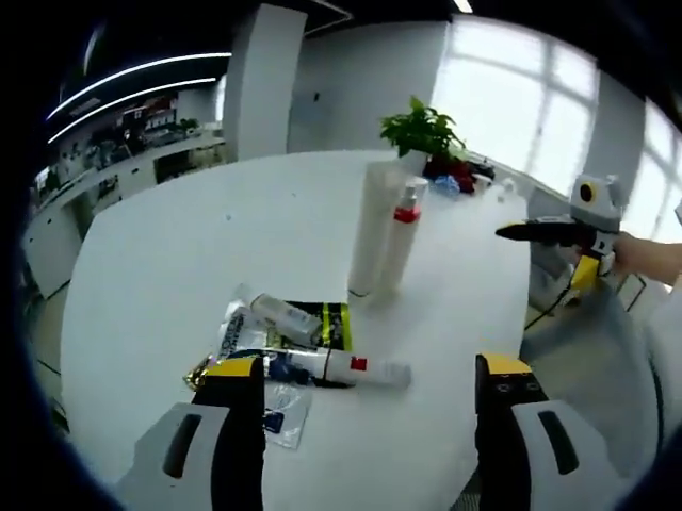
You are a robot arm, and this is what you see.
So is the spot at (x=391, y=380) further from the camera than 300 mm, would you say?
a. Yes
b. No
b.
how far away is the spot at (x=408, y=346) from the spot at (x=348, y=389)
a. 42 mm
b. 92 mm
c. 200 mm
b.
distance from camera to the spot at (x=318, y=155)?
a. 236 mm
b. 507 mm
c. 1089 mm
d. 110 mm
c.
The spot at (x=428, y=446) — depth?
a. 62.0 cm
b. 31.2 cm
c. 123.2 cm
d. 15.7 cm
d.
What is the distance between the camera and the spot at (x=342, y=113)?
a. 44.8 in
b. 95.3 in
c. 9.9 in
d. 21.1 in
b.
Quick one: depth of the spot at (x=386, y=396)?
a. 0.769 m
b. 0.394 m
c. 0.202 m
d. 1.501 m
c.
